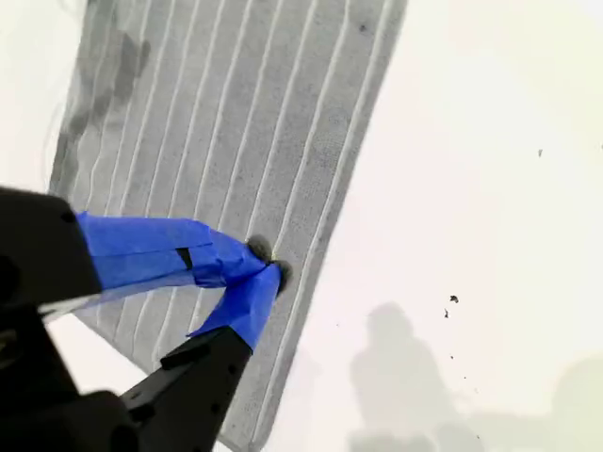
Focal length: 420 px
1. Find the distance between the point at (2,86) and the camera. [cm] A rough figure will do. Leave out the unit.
27
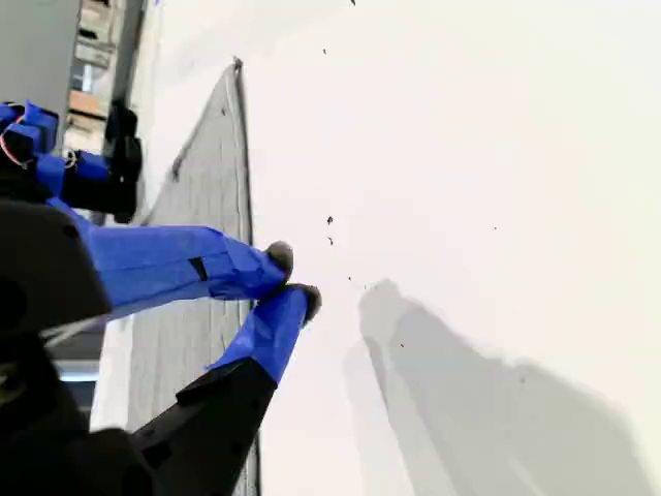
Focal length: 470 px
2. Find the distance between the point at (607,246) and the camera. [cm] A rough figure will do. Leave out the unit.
9
